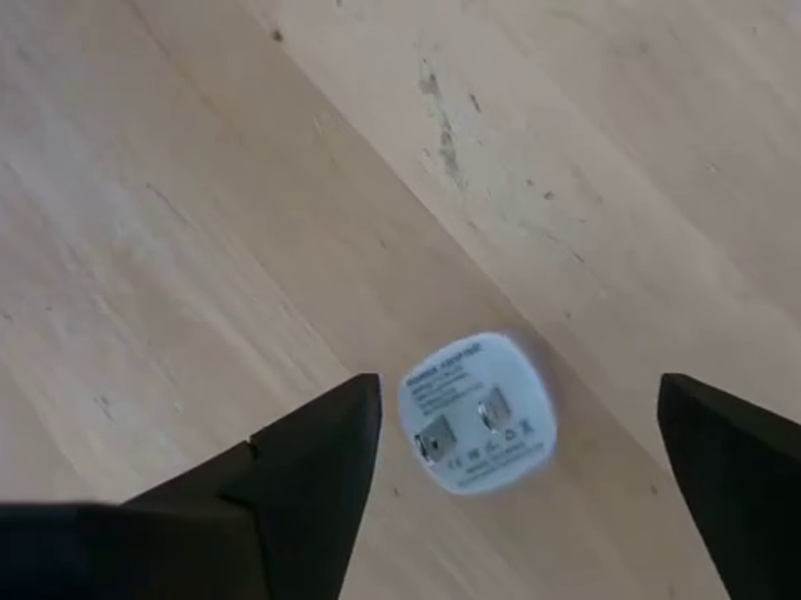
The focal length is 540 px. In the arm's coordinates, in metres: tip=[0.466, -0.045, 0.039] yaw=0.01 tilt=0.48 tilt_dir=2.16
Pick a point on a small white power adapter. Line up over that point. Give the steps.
Small white power adapter: pixel (473, 394)
Going straight down, the gripper lands at: (519, 396)
Gap right in the picture ≈ -0.008 m
Gap up in the picture ≈ 0.000 m
Picture right, in the arm's axes = (cos(yaw), sin(yaw)) = (cos(0.01), sin(0.01)) = (1.000, 0.010)
Picture up, in the arm's axes = (-sin(yaw), cos(yaw)) = (-0.010, 1.000)
Move = gap right × picture right + gap up × picture up = -0.008 × (1.000, 0.010) + 0.000 × (-0.010, 1.000) = (-0.008, 0.000) m
New position = tip + move = (0.466, -0.045) + (-0.008, 0.000) = (0.458, -0.045) m
Distance to move = √((-0.008)² + 0.000²) = 0.008 m
Already lined up (within 0.02 m)? 0.008 < 0.02, so yes
